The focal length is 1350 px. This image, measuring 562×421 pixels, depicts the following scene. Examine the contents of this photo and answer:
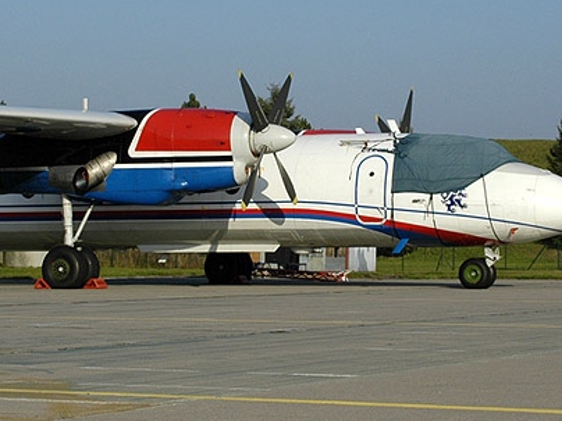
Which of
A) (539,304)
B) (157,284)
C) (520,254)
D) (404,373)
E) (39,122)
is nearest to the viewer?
(404,373)

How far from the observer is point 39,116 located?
30.4 m

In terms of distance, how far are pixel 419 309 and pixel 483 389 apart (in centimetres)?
1222

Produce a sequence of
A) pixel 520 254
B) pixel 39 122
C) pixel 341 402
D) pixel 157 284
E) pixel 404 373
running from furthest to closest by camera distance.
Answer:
pixel 520 254, pixel 157 284, pixel 39 122, pixel 404 373, pixel 341 402

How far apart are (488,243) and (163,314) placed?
13151 millimetres

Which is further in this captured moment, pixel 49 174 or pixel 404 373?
pixel 49 174

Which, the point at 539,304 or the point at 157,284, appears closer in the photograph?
the point at 539,304

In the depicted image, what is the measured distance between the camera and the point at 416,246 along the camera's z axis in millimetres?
34305

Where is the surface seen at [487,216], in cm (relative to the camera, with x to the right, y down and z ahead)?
(492, 13, 3231)

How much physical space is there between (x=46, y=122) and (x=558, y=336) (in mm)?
16537

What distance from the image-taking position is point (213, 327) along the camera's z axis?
1870cm

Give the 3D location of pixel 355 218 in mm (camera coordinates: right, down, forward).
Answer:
(1810, 201, 32907)

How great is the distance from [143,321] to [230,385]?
8.43 meters

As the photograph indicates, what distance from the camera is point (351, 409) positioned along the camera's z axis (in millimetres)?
10156

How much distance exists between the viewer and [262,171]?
33.9m

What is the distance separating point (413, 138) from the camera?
3347 cm

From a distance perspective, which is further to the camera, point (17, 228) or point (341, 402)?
point (17, 228)

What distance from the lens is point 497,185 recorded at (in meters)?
32.4

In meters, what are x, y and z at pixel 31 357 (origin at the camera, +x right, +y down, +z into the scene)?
(-2.62, 1.55, 14.17)

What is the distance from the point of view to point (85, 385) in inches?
458

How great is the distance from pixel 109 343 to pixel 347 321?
16.8 feet

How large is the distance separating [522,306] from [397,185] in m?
8.49

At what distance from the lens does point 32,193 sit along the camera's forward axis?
33544 mm
